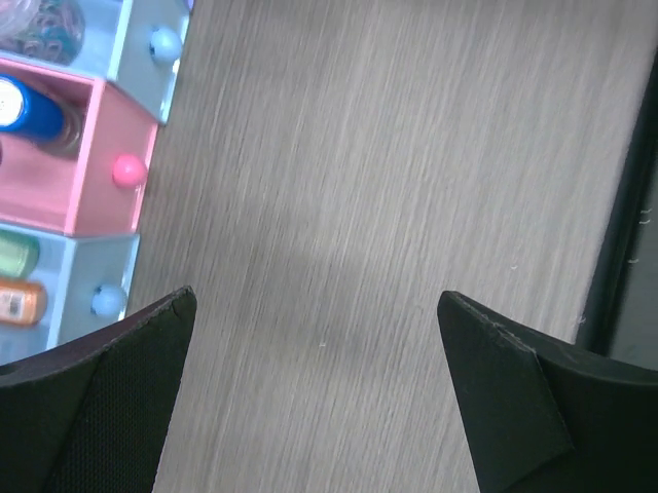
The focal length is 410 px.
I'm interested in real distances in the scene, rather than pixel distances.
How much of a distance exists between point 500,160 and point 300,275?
16.0cm

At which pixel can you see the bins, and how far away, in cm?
[104, 196], 21.1 cm

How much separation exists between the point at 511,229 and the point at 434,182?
6.5cm

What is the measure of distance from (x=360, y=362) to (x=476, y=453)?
6.36 inches

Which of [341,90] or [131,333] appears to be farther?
[341,90]

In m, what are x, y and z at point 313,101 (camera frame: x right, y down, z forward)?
(-0.011, -0.098, 0.268)

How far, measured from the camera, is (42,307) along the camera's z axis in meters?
0.251

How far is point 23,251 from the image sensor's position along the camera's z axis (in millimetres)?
241

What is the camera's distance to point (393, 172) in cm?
27.4

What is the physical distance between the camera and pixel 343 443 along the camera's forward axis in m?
0.275

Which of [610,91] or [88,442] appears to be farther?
[610,91]

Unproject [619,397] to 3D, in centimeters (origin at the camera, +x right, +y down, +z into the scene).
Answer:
(4.4, 2.3, 6.1)

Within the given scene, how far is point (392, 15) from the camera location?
272mm

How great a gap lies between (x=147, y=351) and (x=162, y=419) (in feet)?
0.084

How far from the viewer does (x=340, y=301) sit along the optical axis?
27.3 centimetres

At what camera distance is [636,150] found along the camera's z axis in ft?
0.947

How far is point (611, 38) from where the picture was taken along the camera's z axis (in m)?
0.286

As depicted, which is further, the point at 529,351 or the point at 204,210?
the point at 204,210
